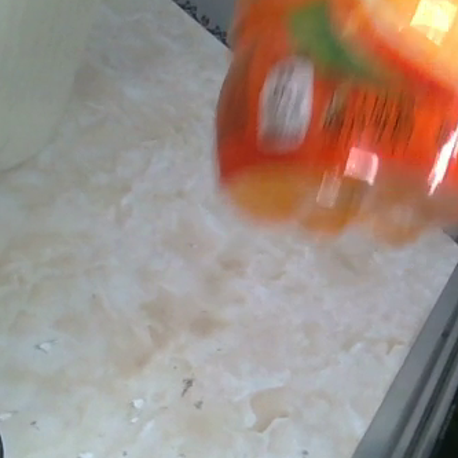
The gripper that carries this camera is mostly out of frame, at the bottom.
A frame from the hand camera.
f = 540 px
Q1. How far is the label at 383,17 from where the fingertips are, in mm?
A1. 83

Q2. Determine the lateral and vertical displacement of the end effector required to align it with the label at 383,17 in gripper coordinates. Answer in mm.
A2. right 23 / up 65

